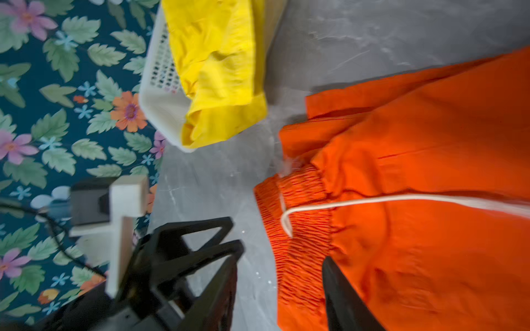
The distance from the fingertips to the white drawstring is 7.6in.
